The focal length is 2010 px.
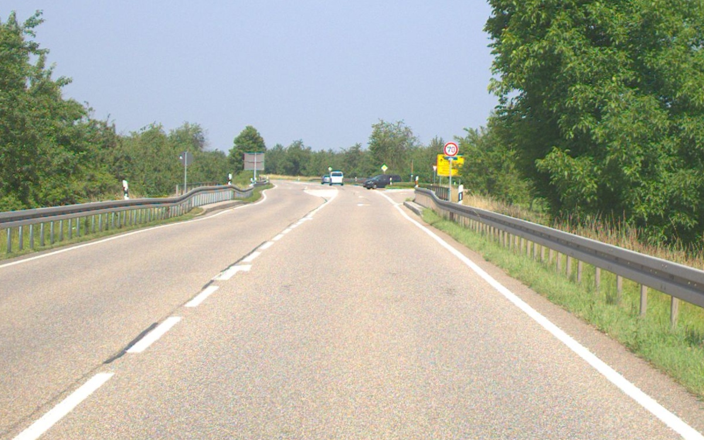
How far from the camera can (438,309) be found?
22.2 m

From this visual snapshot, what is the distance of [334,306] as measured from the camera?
893 inches

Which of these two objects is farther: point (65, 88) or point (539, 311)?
point (65, 88)

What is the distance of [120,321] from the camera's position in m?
20.2

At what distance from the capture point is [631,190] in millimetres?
54494

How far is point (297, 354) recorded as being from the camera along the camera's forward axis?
16.8 meters

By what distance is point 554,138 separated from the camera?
55972 mm

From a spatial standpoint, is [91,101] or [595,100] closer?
[595,100]

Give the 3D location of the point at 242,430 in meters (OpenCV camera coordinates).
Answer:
(-0.65, 1.24, 11.91)

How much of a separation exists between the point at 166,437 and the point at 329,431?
947 millimetres

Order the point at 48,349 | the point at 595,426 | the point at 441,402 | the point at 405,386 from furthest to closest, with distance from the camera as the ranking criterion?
the point at 48,349 > the point at 405,386 > the point at 441,402 > the point at 595,426

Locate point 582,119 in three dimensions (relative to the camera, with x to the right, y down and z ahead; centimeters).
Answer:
(617, -266, 5375)

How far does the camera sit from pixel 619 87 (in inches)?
2104

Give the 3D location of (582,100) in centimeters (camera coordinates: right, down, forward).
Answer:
(617, -318, 5373)

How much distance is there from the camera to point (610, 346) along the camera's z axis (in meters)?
17.8

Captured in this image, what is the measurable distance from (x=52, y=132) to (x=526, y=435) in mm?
40824

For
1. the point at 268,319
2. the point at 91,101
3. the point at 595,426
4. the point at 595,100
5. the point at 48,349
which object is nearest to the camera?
the point at 595,426

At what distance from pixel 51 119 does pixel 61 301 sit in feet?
93.9

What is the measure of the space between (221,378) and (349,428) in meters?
2.98

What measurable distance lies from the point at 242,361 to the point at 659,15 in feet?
129

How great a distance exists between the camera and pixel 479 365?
15982 mm

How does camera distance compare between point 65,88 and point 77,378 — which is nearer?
point 77,378

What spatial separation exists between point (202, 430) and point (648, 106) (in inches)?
1666
